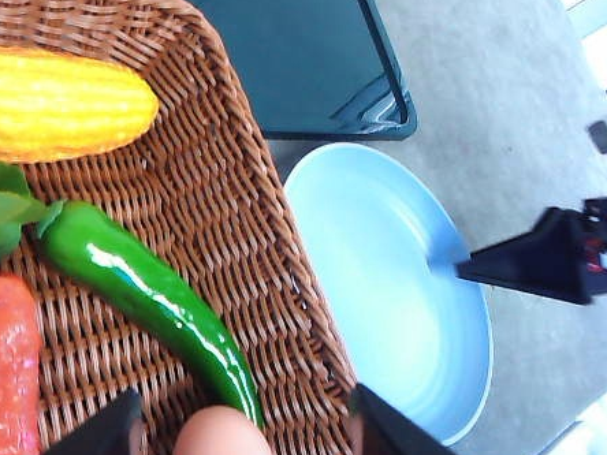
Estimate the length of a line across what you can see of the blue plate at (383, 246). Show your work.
True size ≈ 20.9 cm
Edge pixels: (344, 144), (461, 436)
Size in pixels = √((461 - 344)² + (436 - 144)²) = 315 px
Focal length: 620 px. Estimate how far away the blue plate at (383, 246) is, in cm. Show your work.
Depth = focal length × true size / size in pixels = 620 × 20.9 / 315 = 41.1 cm
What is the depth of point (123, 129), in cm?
28.7
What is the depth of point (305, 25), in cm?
48.2
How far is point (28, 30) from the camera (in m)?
0.276
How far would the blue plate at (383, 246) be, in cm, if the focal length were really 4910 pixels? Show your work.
Depth = focal length × true size / size in pixels = 4910 × 20.9 / 315 = 325.8 cm
